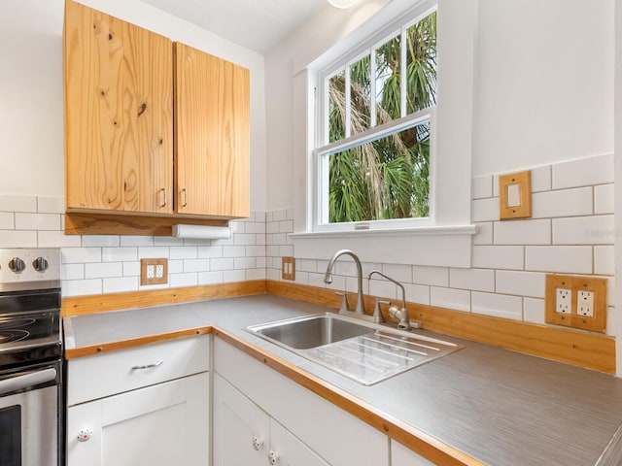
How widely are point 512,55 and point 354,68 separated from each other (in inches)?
34.2

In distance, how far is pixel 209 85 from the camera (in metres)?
1.61

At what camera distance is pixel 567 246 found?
2.93 feet

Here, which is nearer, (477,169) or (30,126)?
(477,169)

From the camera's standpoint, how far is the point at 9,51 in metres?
1.41

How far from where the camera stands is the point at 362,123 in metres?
1.68

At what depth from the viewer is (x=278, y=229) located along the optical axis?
2.07 meters

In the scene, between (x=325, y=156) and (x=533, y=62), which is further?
(x=325, y=156)

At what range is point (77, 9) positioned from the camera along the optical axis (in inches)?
50.8

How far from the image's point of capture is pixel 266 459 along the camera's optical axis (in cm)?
99

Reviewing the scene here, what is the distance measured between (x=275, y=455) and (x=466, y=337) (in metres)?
0.70

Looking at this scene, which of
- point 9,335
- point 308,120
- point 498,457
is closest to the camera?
point 498,457

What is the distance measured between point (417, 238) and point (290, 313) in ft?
2.20

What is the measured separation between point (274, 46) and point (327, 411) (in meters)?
2.09

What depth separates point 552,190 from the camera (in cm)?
92

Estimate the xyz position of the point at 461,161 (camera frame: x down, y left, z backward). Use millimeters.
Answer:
(-245, -516, -1133)

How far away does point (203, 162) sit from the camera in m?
1.59

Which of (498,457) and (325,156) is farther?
(325,156)

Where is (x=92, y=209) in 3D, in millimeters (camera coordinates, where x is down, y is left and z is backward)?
(-96, 876, -1324)

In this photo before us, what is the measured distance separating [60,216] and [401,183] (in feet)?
5.04

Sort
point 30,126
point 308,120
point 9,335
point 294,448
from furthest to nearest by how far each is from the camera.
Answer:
point 308,120 → point 30,126 → point 9,335 → point 294,448

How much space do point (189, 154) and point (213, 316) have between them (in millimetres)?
757

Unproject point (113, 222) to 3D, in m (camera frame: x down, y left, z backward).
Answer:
(-0.05, 0.94, -1.56)
